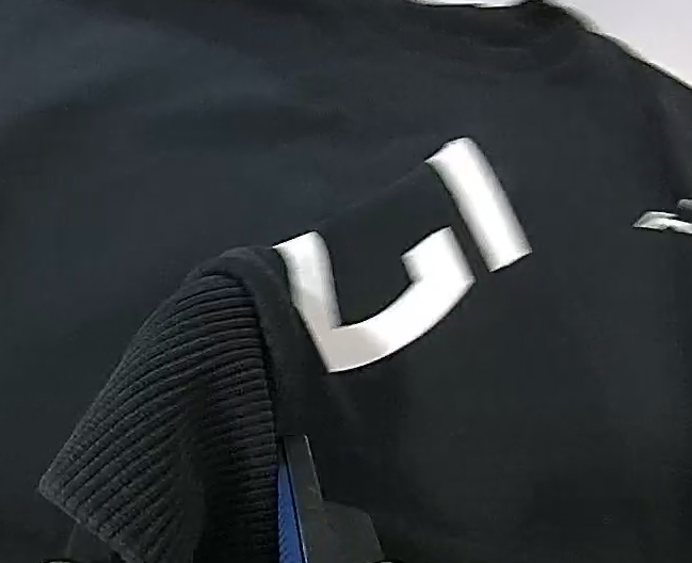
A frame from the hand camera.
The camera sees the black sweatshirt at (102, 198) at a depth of 18.5 centimeters.
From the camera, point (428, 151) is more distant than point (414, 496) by 7.9 centimeters.
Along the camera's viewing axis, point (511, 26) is 30.0 centimeters out.
